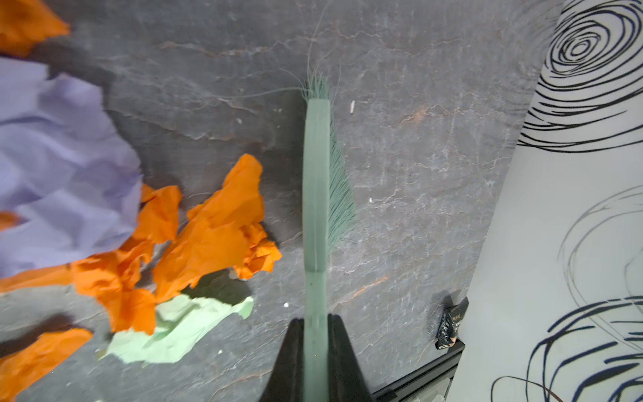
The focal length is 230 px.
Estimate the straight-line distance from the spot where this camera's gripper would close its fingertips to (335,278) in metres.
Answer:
0.125

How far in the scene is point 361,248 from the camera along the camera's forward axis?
0.225 m

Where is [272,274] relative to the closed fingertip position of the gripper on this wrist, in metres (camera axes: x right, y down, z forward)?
(-0.032, 0.005, 0.084)

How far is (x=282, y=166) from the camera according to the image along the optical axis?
0.161 metres

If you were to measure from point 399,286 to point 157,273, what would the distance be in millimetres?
254

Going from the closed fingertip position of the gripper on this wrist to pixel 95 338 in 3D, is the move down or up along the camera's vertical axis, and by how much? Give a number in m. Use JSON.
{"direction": "down", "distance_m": 0.023}

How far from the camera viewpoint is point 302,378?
0.066 m

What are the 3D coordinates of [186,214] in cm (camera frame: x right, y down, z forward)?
(-7.8, 0.8, 13.7)

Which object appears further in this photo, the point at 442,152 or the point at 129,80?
the point at 442,152

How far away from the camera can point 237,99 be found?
13.6cm

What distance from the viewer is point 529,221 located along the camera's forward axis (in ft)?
1.247

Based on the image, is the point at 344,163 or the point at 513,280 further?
the point at 513,280

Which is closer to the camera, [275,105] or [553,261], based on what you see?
[275,105]

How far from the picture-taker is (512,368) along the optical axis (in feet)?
1.263

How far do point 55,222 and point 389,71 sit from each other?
8.85 inches

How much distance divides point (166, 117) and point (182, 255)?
0.230 ft

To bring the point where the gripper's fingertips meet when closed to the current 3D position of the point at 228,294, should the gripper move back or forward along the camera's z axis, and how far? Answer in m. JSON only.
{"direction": "forward", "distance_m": 0.070}

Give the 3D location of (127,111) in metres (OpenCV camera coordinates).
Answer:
(-0.093, -0.042, 0.112)

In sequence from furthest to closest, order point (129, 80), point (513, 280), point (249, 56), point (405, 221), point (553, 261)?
point (513, 280) > point (553, 261) > point (405, 221) > point (249, 56) > point (129, 80)

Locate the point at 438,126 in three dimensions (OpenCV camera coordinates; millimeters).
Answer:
(134, -75, 242)

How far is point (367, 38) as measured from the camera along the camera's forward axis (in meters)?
0.171

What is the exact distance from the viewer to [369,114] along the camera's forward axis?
0.190 meters

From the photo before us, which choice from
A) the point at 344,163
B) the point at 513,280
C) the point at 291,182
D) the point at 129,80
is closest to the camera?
the point at 129,80

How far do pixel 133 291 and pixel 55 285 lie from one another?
3.4 centimetres

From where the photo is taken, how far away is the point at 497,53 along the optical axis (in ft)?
0.874

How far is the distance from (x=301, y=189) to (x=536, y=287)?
1.457ft

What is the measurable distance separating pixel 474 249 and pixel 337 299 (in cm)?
27.8
